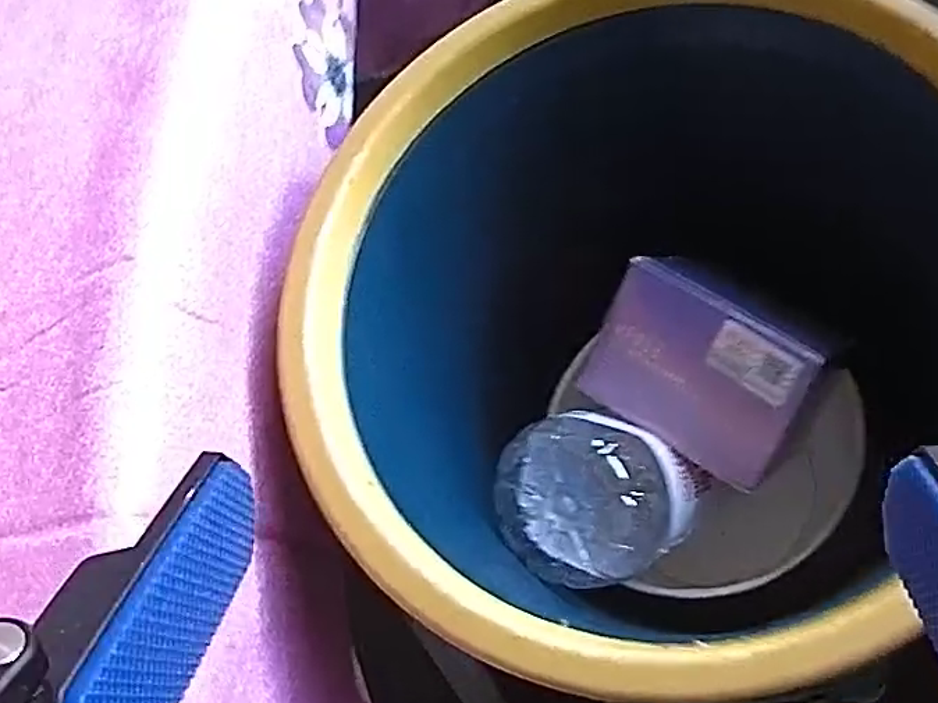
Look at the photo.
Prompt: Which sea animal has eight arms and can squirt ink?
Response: An octopus

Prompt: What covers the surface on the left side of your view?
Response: A pink cloth covers it.

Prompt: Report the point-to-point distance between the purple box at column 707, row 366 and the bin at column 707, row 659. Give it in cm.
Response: 12.6 centimetres

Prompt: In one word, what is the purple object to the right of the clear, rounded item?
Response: Box

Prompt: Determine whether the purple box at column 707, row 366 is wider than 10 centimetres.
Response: No

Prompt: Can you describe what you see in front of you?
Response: I'm looking down into a round container with a yellow rim and a dark blue inside. At the bottom are a purple box and a clear, rounded plastic item, and a pink cloth lies to the left. The blue pads of my gripper show at the lower left and right edges.

